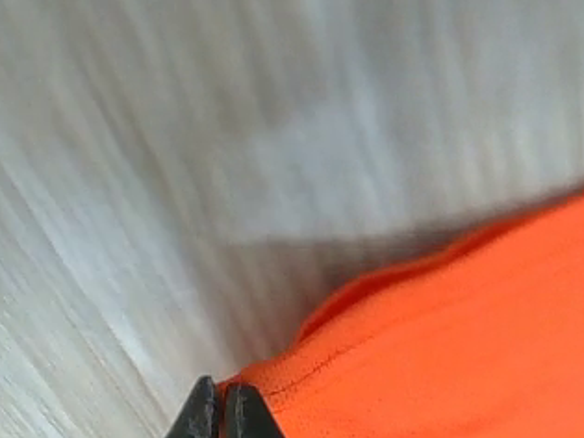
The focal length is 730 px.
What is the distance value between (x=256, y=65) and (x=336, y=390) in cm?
8.1

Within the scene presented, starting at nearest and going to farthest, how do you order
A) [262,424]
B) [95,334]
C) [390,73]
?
[262,424] < [390,73] < [95,334]

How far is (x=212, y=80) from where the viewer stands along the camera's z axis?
0.137 m

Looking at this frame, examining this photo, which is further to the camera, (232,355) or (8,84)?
(232,355)

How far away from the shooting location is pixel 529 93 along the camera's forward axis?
14.8 centimetres

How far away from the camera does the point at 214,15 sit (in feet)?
0.429

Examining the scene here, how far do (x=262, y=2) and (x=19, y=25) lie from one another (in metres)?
0.042

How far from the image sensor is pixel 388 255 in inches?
6.44

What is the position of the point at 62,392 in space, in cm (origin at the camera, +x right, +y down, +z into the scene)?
(-5.6, 4.2, 17.1)

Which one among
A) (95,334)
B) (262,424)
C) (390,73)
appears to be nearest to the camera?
(262,424)

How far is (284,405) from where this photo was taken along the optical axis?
17.4 cm

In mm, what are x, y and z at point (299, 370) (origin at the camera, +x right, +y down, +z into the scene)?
(2, 36, 171)

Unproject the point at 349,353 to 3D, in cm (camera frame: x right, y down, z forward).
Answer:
(1.3, 3.2, 17.1)

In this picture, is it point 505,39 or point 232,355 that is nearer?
point 505,39

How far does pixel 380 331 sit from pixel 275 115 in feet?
0.191

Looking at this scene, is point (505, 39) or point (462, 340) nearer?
point (505, 39)

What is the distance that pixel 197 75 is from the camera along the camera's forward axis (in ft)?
0.445

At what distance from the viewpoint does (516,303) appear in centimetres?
17.1

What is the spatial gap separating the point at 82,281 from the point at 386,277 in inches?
2.65

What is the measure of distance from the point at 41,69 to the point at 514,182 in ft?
0.319

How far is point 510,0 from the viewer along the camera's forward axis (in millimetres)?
138

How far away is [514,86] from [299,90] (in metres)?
0.042

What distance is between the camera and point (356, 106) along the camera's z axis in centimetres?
14.4
